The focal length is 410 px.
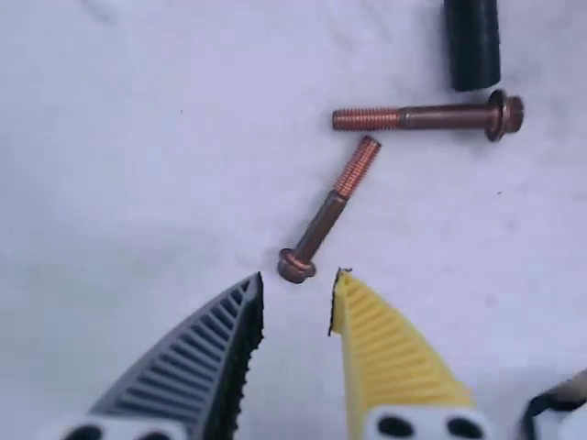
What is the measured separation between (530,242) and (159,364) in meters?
0.179

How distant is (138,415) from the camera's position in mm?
78

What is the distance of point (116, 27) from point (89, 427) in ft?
0.512

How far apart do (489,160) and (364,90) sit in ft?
0.212

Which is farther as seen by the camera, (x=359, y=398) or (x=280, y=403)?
(x=280, y=403)

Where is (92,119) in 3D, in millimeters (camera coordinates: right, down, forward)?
(-90, -46, 186)

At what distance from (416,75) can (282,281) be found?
11.6cm

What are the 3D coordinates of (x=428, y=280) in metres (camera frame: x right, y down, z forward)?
(0.068, 0.029, 0.209)

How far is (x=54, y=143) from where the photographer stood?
19.1 centimetres

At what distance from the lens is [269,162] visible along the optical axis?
0.624 feet

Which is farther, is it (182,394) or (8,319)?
(8,319)

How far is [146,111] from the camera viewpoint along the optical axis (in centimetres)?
18.4

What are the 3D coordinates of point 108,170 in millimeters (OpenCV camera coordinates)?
(-87, -25, 195)

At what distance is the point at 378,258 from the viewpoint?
0.206 m

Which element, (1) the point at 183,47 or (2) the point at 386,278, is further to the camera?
(2) the point at 386,278

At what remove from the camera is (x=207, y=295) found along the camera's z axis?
22.0 cm

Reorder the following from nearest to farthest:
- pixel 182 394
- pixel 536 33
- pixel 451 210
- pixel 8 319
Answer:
pixel 182 394, pixel 536 33, pixel 451 210, pixel 8 319

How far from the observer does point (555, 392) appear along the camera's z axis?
225 millimetres

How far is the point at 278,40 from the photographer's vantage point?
0.556 feet

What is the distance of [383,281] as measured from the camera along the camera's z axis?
211 millimetres

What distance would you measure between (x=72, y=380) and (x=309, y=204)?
7.07 inches

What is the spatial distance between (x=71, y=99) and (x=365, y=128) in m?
0.129

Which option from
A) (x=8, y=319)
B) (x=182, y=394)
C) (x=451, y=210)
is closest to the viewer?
(x=182, y=394)
